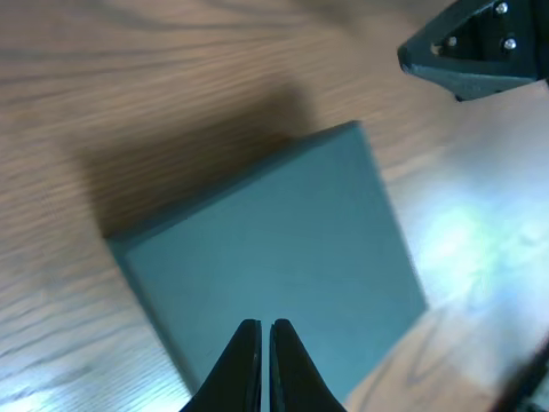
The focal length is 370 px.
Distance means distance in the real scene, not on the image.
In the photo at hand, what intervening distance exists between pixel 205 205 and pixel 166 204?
8.4 centimetres

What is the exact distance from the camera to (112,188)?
27.7 centimetres

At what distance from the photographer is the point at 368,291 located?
29.7 cm

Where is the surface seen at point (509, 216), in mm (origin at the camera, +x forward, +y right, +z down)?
(578, 361, 17)

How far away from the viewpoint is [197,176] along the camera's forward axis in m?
0.31

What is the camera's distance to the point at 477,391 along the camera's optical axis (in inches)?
20.72

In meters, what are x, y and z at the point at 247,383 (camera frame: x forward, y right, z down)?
(0.063, -0.005, 0.030)

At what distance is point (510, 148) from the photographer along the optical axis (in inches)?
22.97

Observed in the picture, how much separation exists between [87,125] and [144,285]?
0.14m

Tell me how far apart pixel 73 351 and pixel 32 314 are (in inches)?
1.56

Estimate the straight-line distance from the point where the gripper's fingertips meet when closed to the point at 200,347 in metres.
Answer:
0.14

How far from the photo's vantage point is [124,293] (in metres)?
0.28

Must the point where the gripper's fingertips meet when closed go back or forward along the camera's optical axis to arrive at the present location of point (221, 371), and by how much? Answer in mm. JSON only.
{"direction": "back", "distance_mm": 30}

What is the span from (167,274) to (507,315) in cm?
56.3

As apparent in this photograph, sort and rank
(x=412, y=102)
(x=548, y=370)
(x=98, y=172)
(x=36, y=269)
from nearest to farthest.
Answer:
1. (x=36, y=269)
2. (x=98, y=172)
3. (x=412, y=102)
4. (x=548, y=370)

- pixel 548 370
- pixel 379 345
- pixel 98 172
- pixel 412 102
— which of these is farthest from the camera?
pixel 548 370

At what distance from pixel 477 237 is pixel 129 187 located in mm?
474

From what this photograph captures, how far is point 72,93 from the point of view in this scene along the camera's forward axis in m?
0.26

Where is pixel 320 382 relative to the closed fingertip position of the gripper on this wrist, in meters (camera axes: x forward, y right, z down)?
(-0.032, 0.012, -0.004)

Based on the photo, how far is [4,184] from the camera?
0.790 feet

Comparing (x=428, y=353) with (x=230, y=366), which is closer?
(x=230, y=366)

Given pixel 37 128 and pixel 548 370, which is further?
pixel 548 370

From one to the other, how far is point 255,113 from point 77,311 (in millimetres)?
220

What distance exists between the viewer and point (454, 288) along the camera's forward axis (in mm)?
501

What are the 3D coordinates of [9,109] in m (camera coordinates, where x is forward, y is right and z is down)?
(0.243, -0.179, -0.065)

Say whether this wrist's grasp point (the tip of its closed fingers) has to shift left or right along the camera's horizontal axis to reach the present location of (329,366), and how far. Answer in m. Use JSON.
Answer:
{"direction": "right", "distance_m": 0.044}
